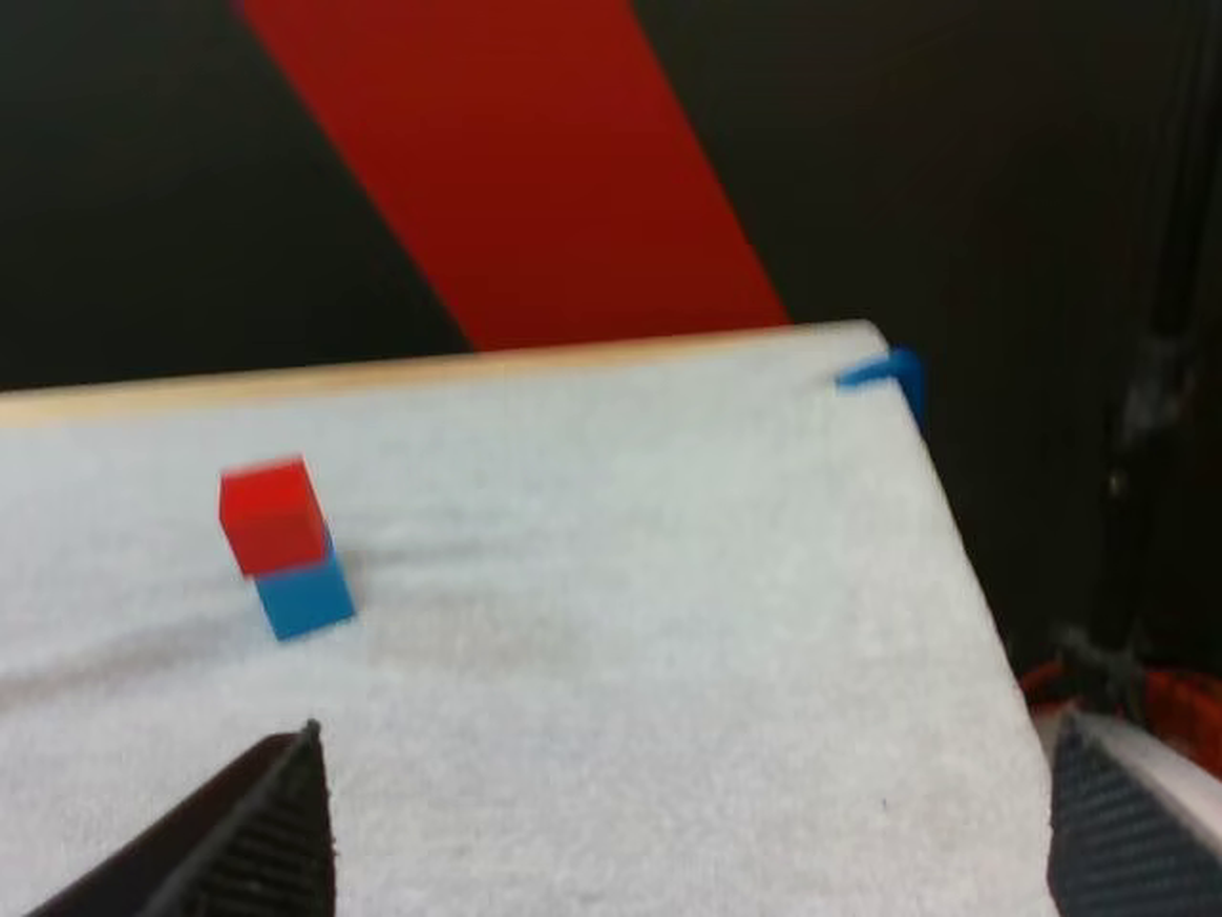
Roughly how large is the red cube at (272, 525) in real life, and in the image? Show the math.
Physical size ≈ 5.2 cm
Opposite edges: (260, 466), (282, 568)
Size in pixels = √((282 − 260)² + (568 − 466)²) = 104 px
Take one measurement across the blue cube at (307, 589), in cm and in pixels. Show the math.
Physical size ≈ 3.9 cm
Opposite edges: (264, 605), (343, 577)
Size in pixels = √((343 − 264)² + (605 − 577)²) = 84 px
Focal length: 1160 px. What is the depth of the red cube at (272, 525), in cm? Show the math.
Distance = focal length × physical size ÷ size in pixels = 1160 × 5.2 ÷ 104 = 58.0 cm
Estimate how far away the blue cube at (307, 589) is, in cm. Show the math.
Distance = focal length × physical size ÷ size in pixels = 1160 × 3.9 ÷ 84 = 53.9 cm
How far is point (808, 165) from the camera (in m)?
1.036
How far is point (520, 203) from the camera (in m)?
1.044
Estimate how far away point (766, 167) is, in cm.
103.5
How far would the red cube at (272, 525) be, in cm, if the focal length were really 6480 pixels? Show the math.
Distance = focal length × physical size ÷ size in pixels = 6480 × 5.2 ÷ 104 = 324.0 cm
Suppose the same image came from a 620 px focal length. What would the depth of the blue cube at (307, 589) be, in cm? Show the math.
Distance = focal length × physical size ÷ size in pixels = 620 × 3.9 ÷ 84 = 28.8 cm
